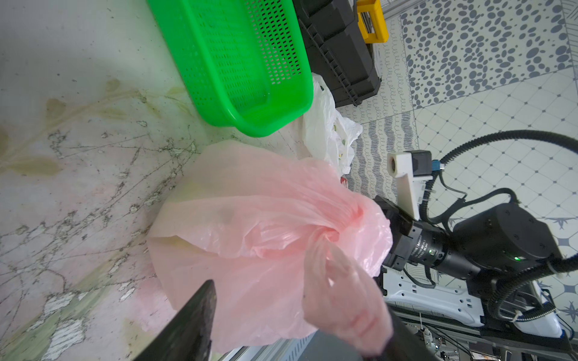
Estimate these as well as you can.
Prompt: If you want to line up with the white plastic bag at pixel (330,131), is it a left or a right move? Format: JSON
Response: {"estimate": "right"}

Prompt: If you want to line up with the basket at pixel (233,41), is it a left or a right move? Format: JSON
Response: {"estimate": "left"}

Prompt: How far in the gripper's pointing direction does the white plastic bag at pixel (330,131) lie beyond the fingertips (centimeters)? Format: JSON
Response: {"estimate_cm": 41.8}

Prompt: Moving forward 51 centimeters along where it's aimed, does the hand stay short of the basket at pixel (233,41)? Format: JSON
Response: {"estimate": false}

